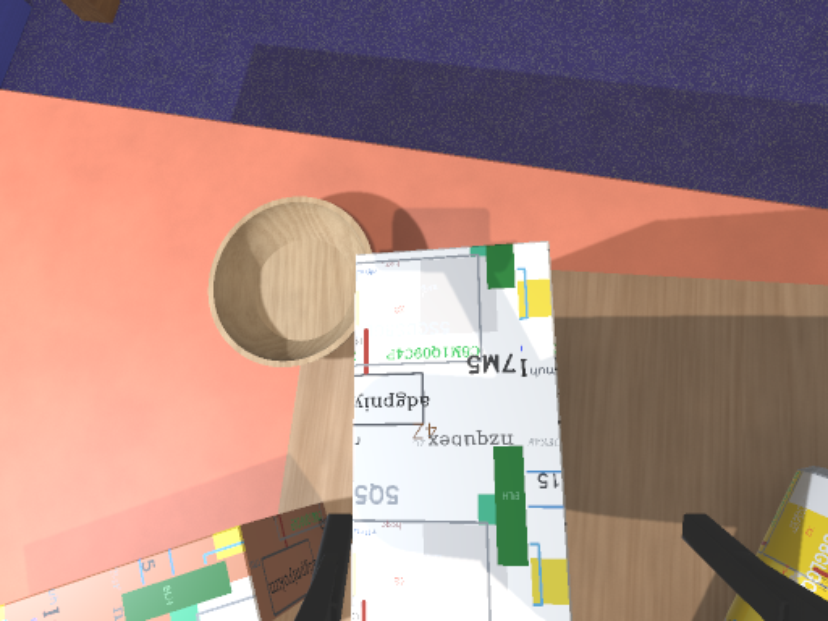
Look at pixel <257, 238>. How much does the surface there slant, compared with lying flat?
53 deg

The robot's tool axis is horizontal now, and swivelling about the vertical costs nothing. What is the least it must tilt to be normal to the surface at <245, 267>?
40 deg

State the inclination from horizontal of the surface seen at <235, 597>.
0 deg

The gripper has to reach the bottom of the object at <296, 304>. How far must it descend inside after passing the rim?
23 millimetres

